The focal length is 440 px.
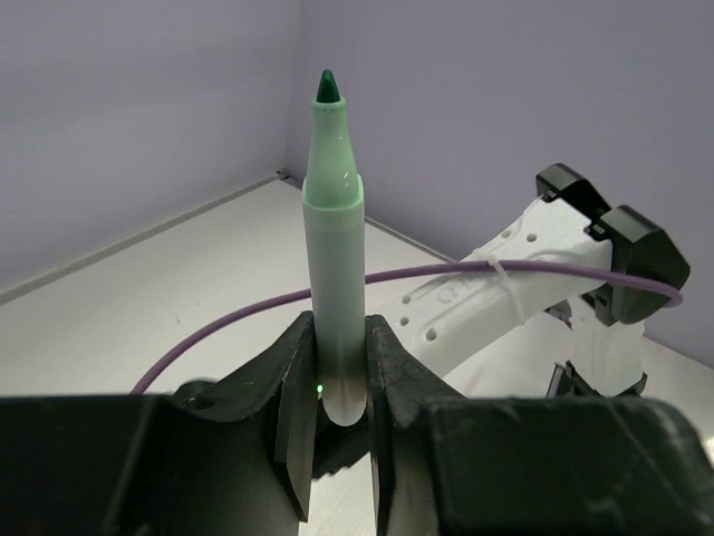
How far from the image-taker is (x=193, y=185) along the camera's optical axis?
861 millimetres

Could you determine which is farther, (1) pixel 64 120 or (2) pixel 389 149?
(2) pixel 389 149

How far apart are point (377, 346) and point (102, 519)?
8.2 cm

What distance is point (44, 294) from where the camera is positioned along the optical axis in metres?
0.624

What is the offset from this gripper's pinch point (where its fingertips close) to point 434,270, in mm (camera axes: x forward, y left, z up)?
(173, -61, 19)

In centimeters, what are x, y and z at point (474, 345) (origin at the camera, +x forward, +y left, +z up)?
(30.3, -7.9, -4.9)

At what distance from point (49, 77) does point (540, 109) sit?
0.734 meters

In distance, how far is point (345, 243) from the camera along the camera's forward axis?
10.7cm

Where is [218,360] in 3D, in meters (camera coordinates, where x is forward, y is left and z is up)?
(0.595, 0.195, -0.117)

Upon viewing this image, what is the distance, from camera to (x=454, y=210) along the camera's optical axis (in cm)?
90.9

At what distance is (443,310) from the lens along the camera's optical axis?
0.979 feet

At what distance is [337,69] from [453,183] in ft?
1.112

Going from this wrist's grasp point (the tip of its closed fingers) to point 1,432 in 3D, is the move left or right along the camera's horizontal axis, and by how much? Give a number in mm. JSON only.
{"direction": "left", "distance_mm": 22}

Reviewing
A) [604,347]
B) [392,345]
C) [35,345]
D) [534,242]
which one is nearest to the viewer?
[392,345]

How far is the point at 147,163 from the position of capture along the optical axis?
74.7 centimetres

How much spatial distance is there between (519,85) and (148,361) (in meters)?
0.722

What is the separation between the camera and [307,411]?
78 millimetres

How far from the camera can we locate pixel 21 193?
0.594 meters

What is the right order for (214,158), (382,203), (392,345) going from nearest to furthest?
(392,345), (214,158), (382,203)

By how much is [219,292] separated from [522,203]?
57.5 cm

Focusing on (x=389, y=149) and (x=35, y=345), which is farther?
(x=389, y=149)

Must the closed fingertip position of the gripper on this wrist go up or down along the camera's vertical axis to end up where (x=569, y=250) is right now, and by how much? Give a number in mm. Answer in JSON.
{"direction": "up", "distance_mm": 32}

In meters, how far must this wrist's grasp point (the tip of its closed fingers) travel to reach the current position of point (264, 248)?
0.688

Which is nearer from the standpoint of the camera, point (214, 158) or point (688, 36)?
point (688, 36)

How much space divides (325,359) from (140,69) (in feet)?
2.363

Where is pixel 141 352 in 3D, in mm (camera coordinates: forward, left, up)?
(580, 293, -104)

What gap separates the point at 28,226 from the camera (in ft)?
2.034
